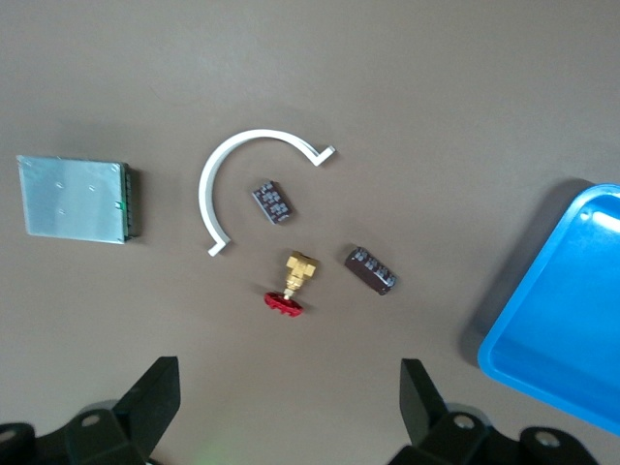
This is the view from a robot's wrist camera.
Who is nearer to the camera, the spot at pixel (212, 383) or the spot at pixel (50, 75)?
the spot at pixel (50, 75)
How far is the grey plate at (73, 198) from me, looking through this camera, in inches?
17.9 inches
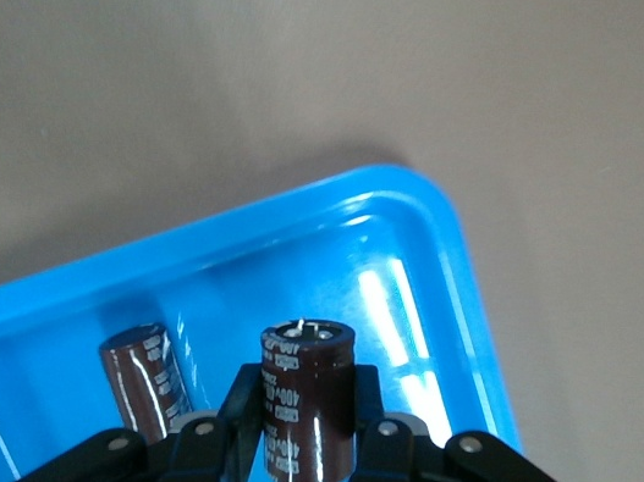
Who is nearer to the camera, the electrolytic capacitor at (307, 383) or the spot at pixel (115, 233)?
the electrolytic capacitor at (307, 383)
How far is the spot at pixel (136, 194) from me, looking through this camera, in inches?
8.8 inches
